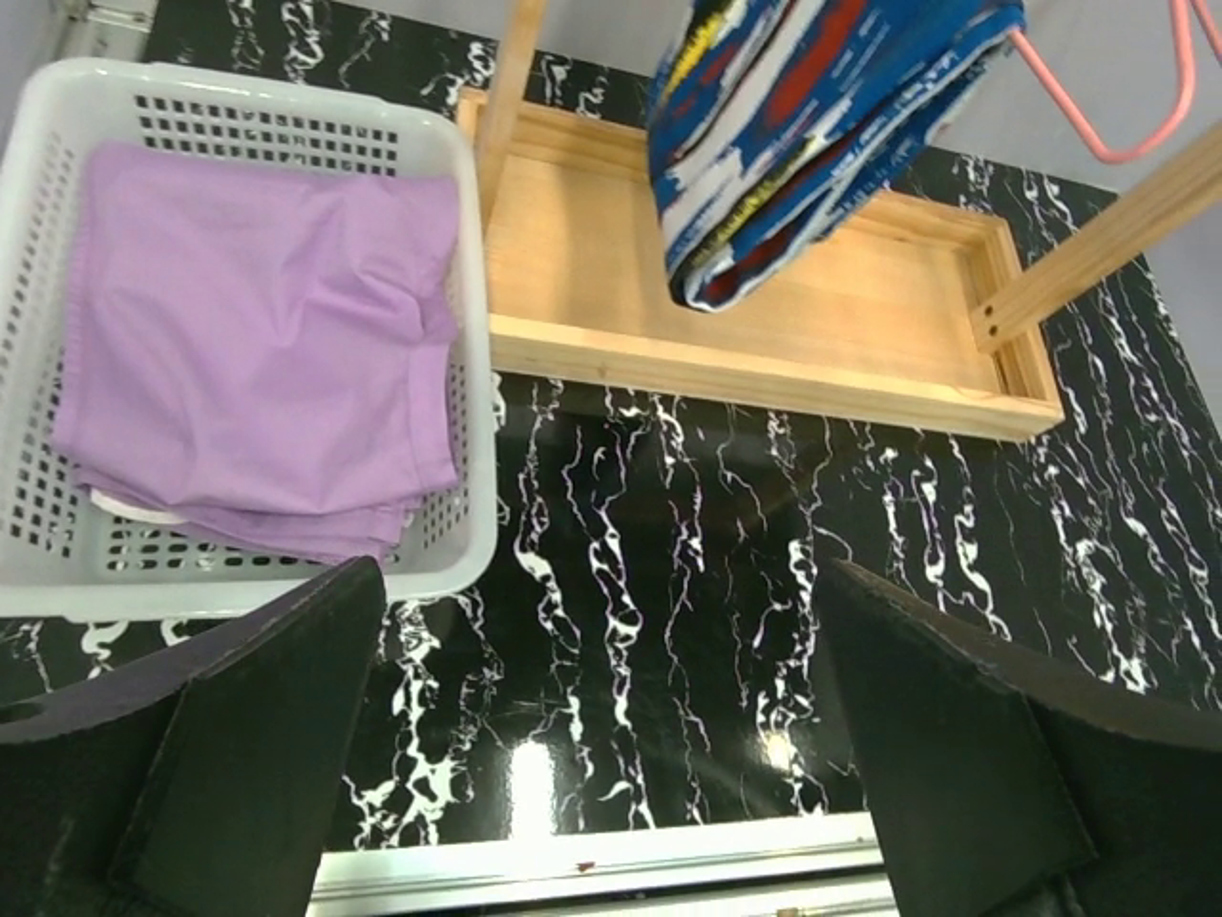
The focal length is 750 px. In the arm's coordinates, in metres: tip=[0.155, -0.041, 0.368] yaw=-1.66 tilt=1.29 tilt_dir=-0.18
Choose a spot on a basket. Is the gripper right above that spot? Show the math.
Basket: pixel (459, 554)
Going straight down, the gripper lands at: (433, 715)
Offset right in the image: about -0.003 m
Offset up in the image: about 0.077 m
Image right, in the arm's axes = (cos(yaw), sin(yaw)) = (cos(-1.66), sin(-1.66)) = (-0.089, -0.996)
Image up, in the arm's axes = (-sin(yaw), cos(yaw)) = (0.996, -0.089)
Move = offset right * image right + offset up * image up = -0.003 * (-0.089, -0.996) + 0.077 * (0.996, -0.089) = (0.077, -0.004) m
New position = tip + move = (0.155, -0.041) + (0.077, -0.004) = (0.232, -0.045) m
Length of the move = sqrt(0.077^2 + (-0.004)^2) = 0.077 m
Lined up (within 0.02 m)? 0.077 >= 0.02, so no
